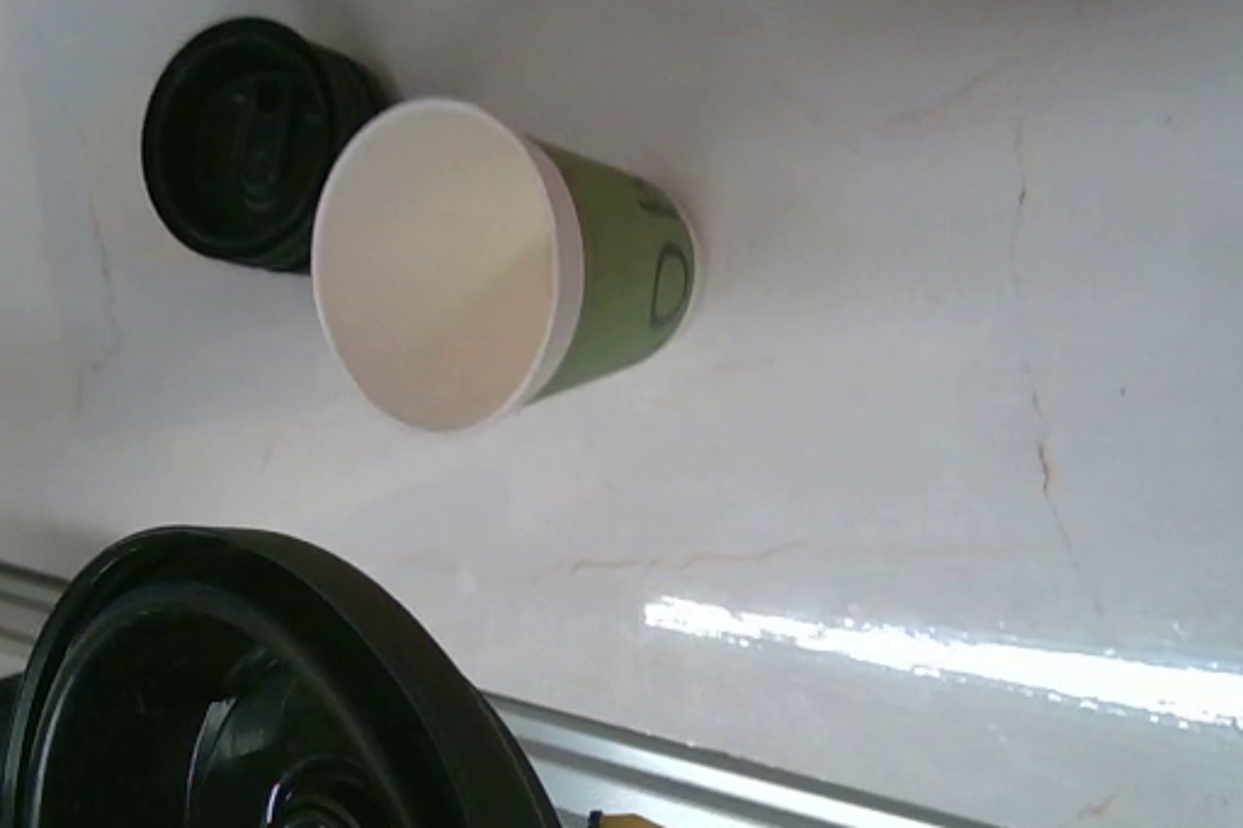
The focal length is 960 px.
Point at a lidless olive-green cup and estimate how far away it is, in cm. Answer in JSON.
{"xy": [498, 268], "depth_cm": 33.5}
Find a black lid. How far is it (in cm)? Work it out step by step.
Location: (256, 110)
Edge pixels: (197, 248), (297, 35)
Size in the image = sqrt((297 - 197)^2 + (248 - 35)^2) = 235 px
Actual size: about 8.7 cm
Depth = focal length * actual size / size in the image = 960 * 8.7 / 235 = 35.5 cm
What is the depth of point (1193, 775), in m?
0.269
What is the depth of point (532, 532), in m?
0.391
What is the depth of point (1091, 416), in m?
0.265
